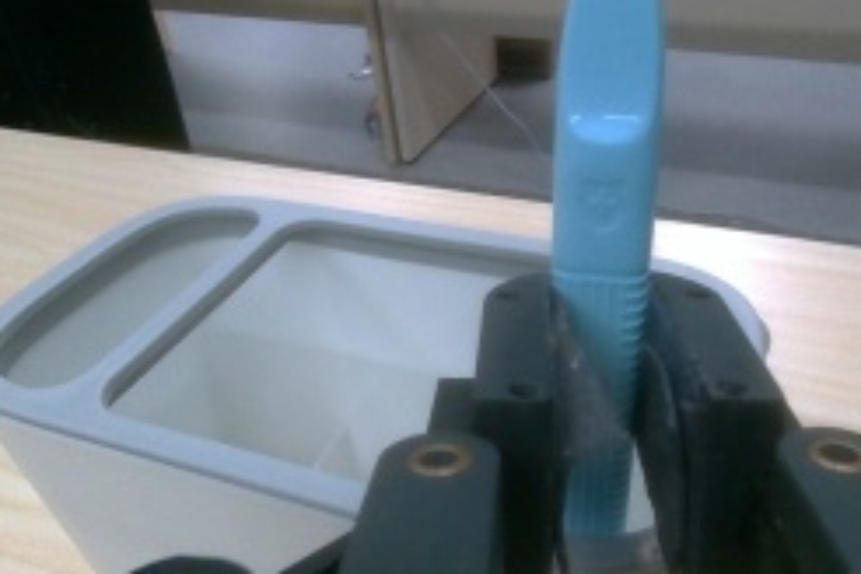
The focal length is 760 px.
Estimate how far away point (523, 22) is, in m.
1.49
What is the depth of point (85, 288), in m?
0.17
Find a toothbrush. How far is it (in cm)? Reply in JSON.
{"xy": [607, 106], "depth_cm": 8.7}
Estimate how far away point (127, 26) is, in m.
1.29
